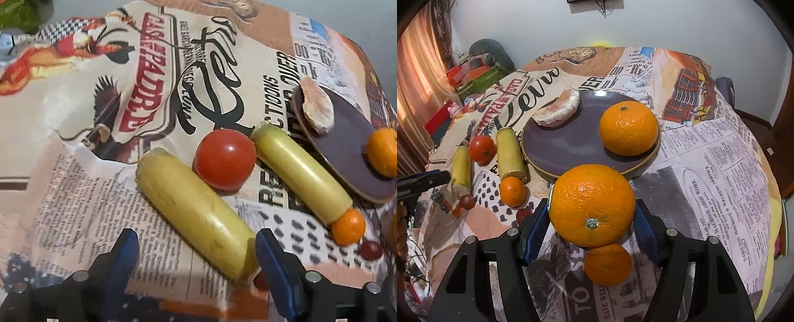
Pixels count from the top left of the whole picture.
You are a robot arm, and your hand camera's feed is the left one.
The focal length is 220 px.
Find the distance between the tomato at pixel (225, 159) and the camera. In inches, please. It's about 6.3 in away.
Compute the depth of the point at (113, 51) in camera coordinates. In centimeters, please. It's 22.3 cm away.
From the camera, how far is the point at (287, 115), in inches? Roughly 9.7 in.
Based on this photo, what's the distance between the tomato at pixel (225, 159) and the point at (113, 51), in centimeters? About 18.5 cm.
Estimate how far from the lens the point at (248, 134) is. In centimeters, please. Estimated at 22.0 cm.
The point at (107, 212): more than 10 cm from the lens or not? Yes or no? Yes
